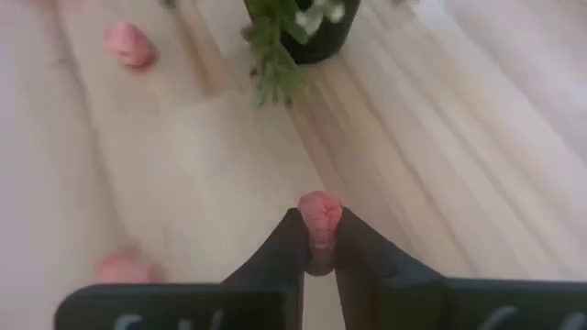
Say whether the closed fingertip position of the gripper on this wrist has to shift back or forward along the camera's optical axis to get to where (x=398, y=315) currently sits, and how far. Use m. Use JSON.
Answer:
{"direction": "back", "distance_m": 0.056}

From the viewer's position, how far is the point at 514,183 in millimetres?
171

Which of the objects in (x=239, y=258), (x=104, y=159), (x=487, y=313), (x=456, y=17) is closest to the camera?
(x=487, y=313)

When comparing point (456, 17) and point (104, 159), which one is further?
point (456, 17)

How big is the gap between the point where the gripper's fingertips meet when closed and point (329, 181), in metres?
0.068

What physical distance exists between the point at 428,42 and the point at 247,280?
21.4cm

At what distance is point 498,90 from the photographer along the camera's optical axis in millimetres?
192

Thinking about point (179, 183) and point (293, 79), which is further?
point (293, 79)

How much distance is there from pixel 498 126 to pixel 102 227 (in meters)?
0.246

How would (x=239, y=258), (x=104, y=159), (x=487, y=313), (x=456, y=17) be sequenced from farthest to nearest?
(x=456, y=17)
(x=104, y=159)
(x=239, y=258)
(x=487, y=313)

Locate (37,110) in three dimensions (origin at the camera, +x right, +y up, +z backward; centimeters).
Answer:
(-17.1, 3.8, -20.0)

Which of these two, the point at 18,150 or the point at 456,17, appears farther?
the point at 456,17

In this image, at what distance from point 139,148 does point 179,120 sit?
30mm

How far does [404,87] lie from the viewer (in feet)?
0.642

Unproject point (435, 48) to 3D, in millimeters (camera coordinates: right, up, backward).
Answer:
(101, 83, -206)

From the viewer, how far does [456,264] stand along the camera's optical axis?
0.157 metres

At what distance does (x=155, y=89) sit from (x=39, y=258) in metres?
0.121

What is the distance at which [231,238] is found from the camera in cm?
16.6

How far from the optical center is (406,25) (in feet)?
0.700

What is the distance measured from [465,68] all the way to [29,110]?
296 millimetres

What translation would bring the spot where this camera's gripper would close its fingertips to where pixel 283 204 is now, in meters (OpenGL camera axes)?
(-0.014, -0.003, -0.062)

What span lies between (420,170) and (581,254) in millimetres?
91

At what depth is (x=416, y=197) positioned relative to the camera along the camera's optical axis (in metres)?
0.170

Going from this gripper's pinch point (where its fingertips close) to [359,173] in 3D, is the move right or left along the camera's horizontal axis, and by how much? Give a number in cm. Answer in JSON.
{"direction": "right", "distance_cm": 3.0}

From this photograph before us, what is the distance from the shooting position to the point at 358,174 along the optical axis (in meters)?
0.176

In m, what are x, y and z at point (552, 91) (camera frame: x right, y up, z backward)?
(0.171, 0.049, -0.191)

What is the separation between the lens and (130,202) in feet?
0.575
